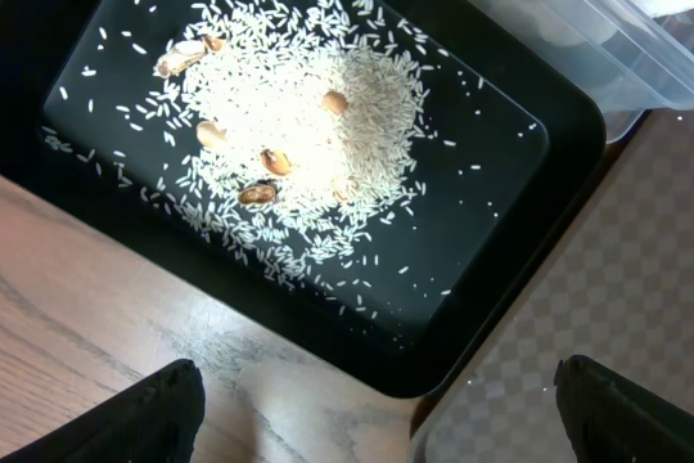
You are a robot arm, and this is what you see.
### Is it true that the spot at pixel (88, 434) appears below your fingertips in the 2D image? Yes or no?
yes

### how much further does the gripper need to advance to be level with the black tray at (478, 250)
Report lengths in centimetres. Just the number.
15.4

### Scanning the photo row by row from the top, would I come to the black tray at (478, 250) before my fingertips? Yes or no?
yes

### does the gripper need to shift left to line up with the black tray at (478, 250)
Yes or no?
no

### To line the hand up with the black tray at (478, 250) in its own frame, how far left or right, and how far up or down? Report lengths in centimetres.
right: 6.3; down: 5.0

